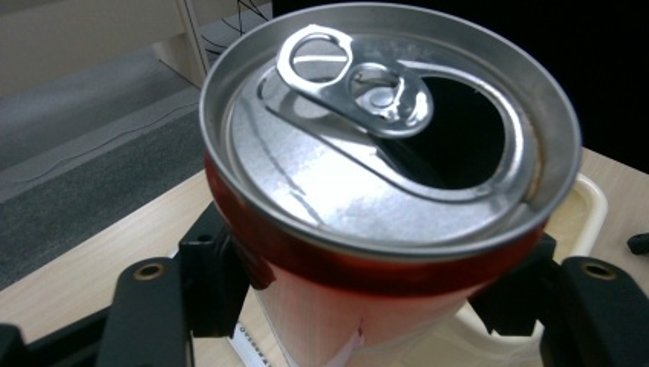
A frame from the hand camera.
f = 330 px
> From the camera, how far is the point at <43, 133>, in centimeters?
150.3 centimeters
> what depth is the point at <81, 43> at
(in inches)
49.3 inches
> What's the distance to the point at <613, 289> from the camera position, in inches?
2.4 inches
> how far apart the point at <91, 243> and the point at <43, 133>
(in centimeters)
154.6 centimeters
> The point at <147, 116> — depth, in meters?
1.575 meters
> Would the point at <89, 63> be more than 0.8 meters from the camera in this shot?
yes
